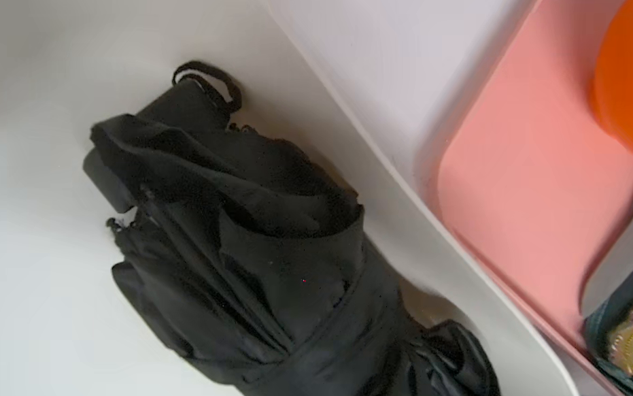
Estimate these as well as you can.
Prompt: Need depth of point (x=99, y=89) from the camera.
Response: approximately 19.0 cm

Prompt: Okay, point (x=132, y=203) versus point (x=462, y=328): which one's closer to the camera?
Response: point (x=132, y=203)

Prompt: Estimate depth: point (x=38, y=299).
Response: approximately 17.5 cm

Prompt: which one closer to camera, point (x=587, y=122) or point (x=136, y=294)?
Response: point (x=136, y=294)

Prompt: How much is the distance from point (x=462, y=328) to point (x=587, y=122)?
Response: approximately 17.6 cm

Prompt: the camera and point (x=186, y=160) more than 8.9 cm apart?
Response: yes

Prompt: Based on this photo, what's the distance between point (x=38, y=299) and point (x=186, y=160)?
Response: approximately 9.0 cm

